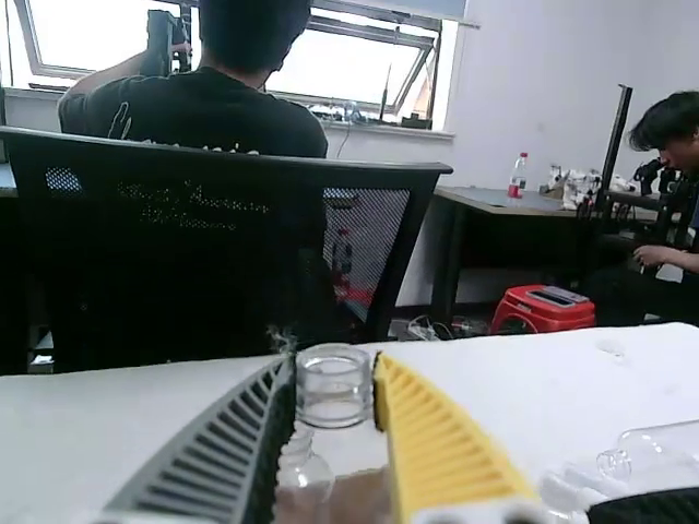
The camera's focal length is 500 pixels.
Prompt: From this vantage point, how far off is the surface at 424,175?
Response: 0.53 metres

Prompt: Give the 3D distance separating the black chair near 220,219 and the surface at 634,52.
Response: 2.61 metres

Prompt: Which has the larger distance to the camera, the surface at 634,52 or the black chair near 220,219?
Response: the surface at 634,52

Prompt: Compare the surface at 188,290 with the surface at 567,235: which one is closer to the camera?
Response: the surface at 188,290

